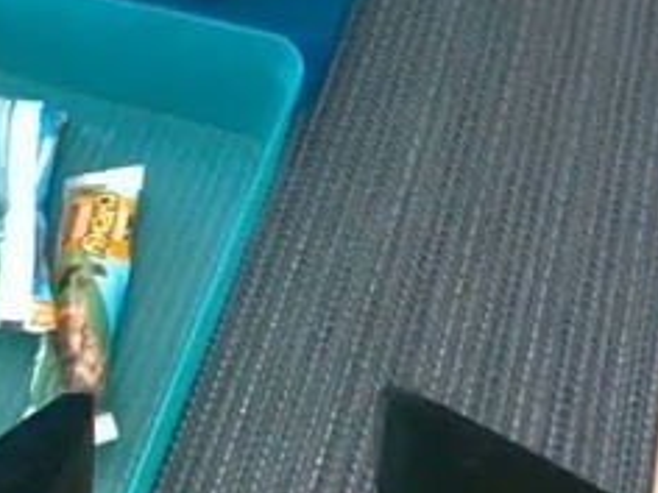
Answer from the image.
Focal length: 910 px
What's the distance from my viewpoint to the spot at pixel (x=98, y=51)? 0.428 meters
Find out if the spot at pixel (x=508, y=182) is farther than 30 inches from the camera Nope
